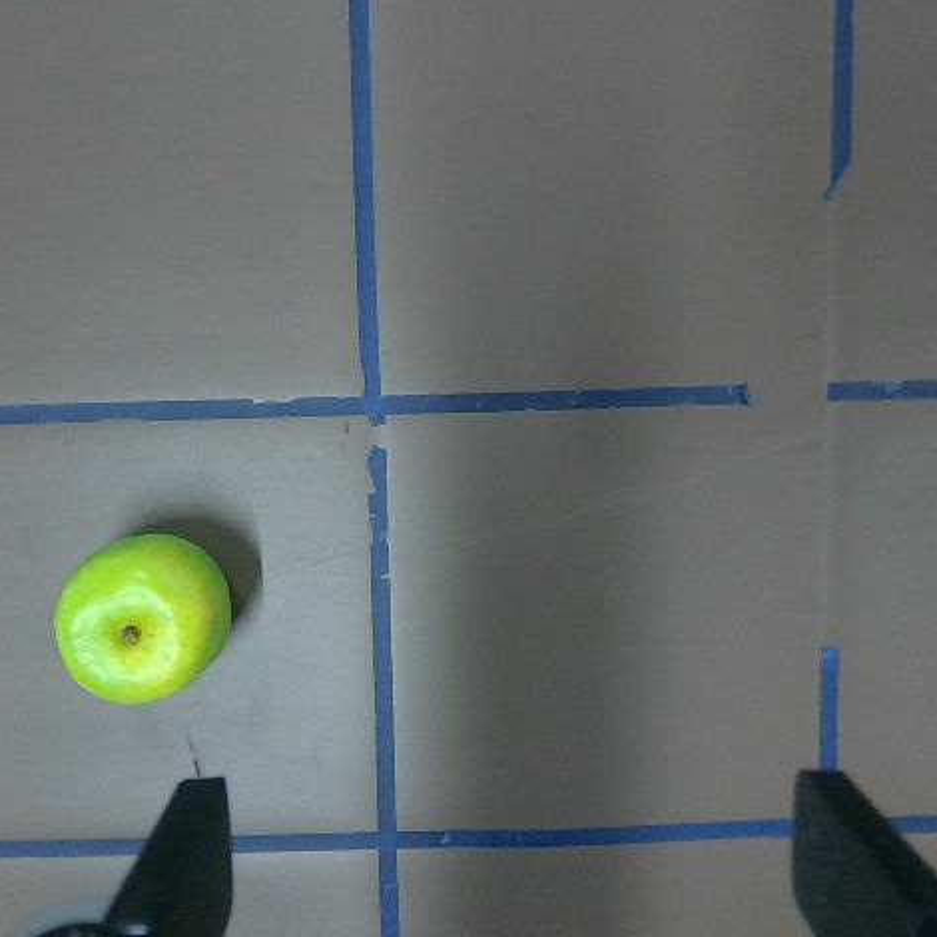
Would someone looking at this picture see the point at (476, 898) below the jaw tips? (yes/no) yes
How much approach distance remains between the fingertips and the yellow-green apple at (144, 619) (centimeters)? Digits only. 26.4
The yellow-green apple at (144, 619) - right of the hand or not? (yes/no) no
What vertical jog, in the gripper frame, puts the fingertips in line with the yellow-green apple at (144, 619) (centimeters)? 4.5 down
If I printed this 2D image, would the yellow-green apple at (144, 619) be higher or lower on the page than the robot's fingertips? higher
